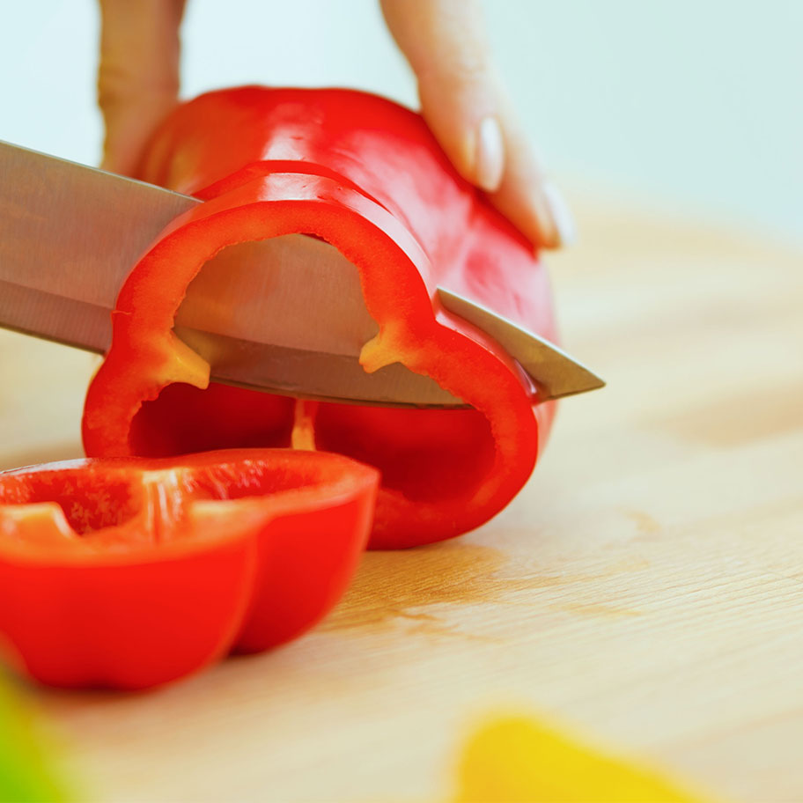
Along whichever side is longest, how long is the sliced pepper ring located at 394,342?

7.2 cm.

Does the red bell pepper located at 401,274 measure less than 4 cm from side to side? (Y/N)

N.

